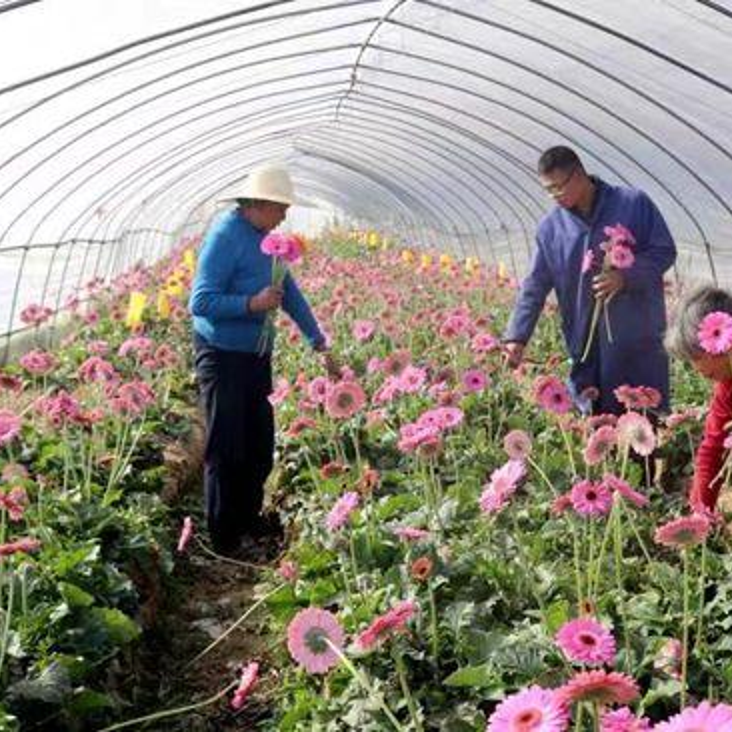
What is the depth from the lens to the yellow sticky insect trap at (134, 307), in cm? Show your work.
Edge pixels: (140, 291), (132, 328)
True size across the line of sight ≈ 27.7 cm
Apparent size = sqrt((140 - 132)^2 + (328 - 291)^2) = 38 px
Focal length ≈ 1070 px
Depth = focal length * true size / apparent size = 1070 * 27.7 / 38 = 780.0 cm
